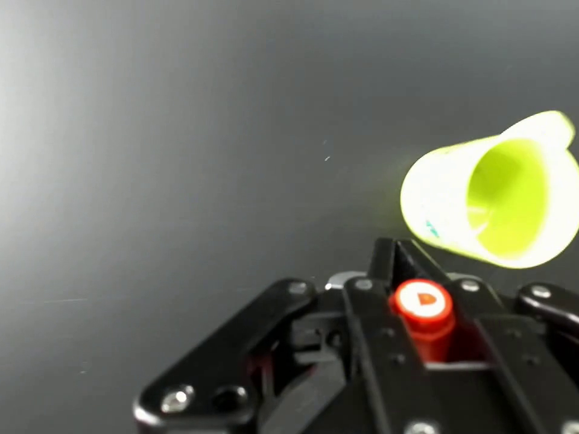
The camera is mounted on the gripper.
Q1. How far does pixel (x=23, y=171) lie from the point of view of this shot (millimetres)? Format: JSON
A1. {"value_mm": 318}

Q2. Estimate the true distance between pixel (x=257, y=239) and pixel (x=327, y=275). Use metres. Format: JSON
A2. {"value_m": 0.063}

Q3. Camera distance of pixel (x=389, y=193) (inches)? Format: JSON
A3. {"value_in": 13.9}

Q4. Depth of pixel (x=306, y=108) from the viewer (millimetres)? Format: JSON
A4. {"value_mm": 343}

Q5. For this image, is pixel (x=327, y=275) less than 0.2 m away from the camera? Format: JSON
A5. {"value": false}

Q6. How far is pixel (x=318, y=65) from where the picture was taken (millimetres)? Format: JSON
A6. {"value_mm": 343}

